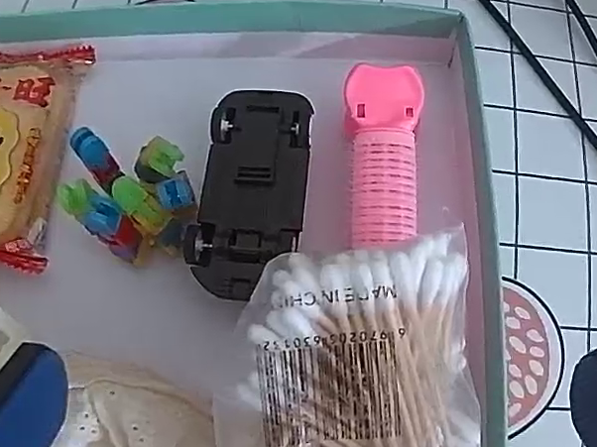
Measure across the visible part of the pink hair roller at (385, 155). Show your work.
True size ≈ 2.1 cm
Edges: (351, 155), (416, 155)
Size in pixels = 416 - 351 = 65 px
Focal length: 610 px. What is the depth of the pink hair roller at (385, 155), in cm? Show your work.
Distance = focal length · true size / size in pixels = 610 · 2.1 / 65 = 19.7 cm
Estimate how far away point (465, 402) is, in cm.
14.6
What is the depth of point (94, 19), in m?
0.234
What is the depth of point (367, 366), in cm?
13.9
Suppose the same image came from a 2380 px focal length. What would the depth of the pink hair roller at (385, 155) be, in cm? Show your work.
Distance = focal length · true size / size in pixels = 2380 · 2.1 / 65 = 76.9 cm
